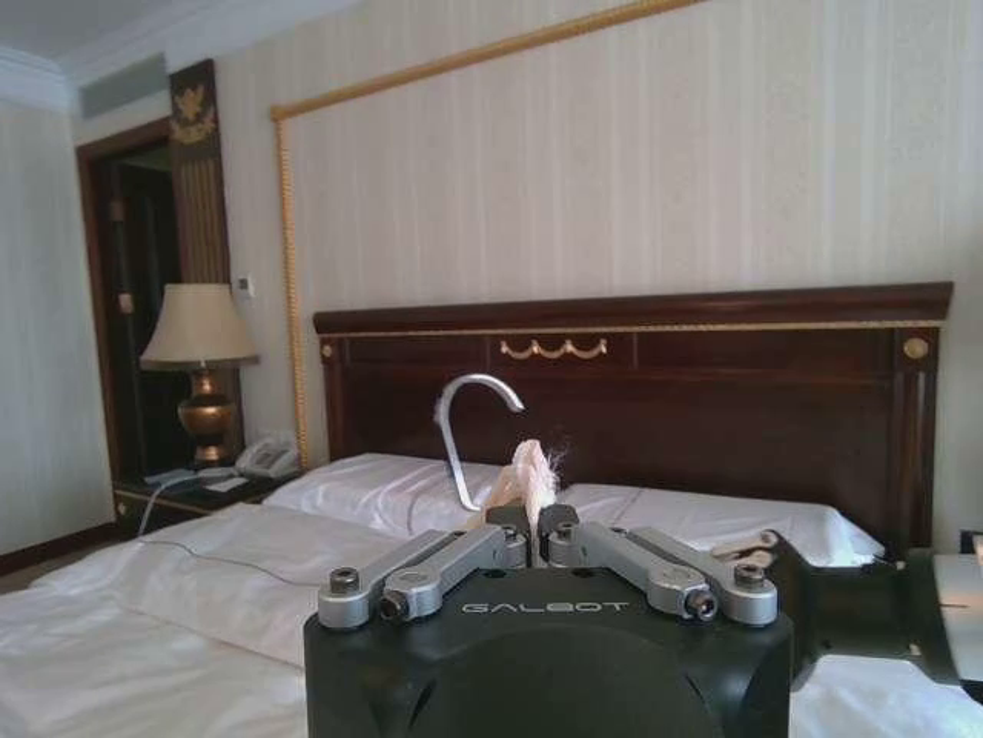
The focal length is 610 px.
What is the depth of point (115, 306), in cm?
324.0
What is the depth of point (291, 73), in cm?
231.2
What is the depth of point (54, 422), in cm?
310.8
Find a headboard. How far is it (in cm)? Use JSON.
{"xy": [790, 392], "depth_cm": 151.3}
